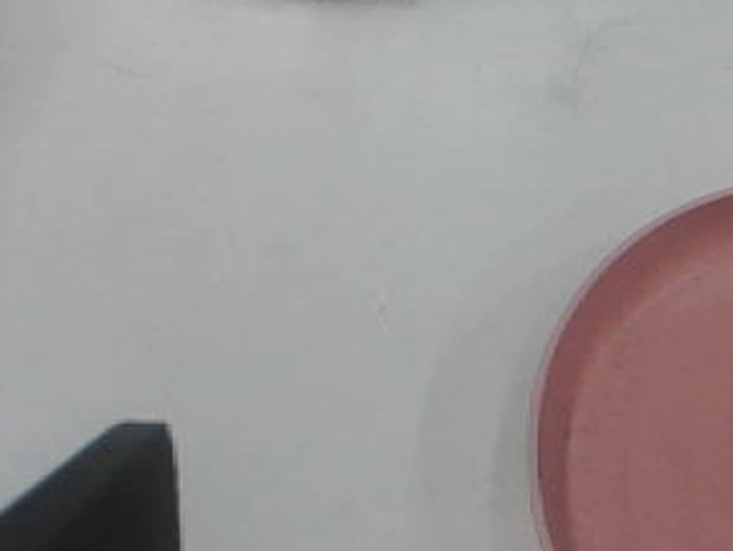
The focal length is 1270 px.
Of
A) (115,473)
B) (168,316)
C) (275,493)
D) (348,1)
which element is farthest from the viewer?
(348,1)

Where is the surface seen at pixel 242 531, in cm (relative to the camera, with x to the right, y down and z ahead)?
(-3.6, 7.5, 39.3)

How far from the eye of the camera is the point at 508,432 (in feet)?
1.320

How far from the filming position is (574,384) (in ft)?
1.300

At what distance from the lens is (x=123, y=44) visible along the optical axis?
1.767ft

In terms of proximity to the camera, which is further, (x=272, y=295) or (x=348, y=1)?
(x=348, y=1)

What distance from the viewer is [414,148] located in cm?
48.5

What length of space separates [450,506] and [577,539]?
0.134ft

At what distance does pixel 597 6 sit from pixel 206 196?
7.24 inches

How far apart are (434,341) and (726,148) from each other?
139 mm

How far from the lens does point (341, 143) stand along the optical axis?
490 millimetres

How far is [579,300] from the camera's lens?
1.300ft

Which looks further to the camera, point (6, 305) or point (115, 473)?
point (6, 305)

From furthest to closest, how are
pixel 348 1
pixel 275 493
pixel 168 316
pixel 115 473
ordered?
pixel 348 1
pixel 168 316
pixel 275 493
pixel 115 473

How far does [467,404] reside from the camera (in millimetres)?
411

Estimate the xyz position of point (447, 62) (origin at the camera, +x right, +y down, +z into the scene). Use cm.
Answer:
(3.3, -8.7, 51.4)

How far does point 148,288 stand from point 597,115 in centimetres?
18.0

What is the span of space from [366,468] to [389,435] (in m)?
0.013

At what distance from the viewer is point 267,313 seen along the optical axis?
0.443 meters

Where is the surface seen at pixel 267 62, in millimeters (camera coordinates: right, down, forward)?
(-40, -87, 524)

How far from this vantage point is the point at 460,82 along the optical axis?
1.660ft

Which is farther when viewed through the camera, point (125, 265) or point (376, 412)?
point (125, 265)

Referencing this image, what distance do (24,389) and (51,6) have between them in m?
0.196
